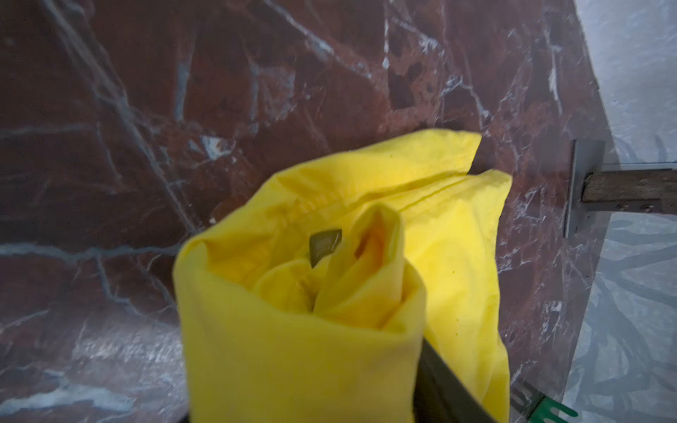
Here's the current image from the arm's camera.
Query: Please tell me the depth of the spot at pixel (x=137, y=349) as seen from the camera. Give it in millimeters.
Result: 105 mm
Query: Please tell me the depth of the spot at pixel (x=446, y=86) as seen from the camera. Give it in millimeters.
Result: 193 mm
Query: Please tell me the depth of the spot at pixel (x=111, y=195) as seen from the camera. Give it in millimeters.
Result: 95 mm
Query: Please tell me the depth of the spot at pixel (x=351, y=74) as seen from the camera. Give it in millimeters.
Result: 146 mm
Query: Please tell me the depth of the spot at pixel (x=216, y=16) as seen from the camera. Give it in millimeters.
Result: 107 mm
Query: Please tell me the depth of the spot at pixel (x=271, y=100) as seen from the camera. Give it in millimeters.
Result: 123 mm
